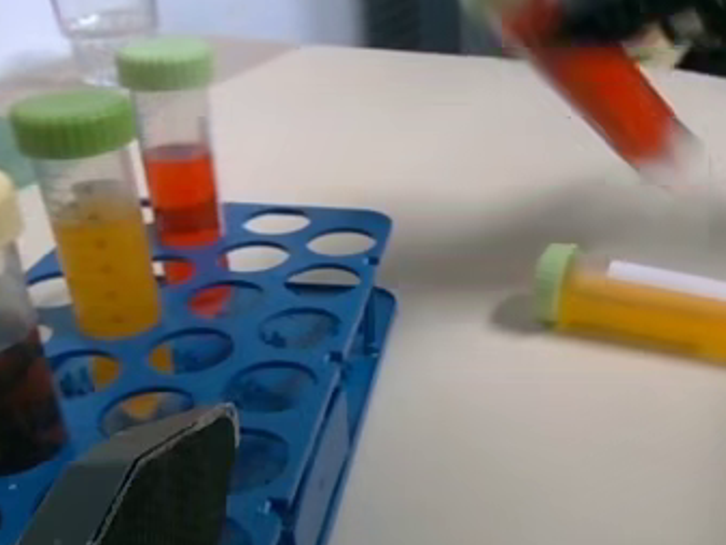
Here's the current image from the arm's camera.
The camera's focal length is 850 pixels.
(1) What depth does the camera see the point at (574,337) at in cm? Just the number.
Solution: 35.7
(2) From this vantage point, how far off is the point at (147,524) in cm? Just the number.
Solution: 7.5
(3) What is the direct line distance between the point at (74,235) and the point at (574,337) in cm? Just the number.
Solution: 20.0
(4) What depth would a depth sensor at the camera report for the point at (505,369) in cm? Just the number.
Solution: 33.8
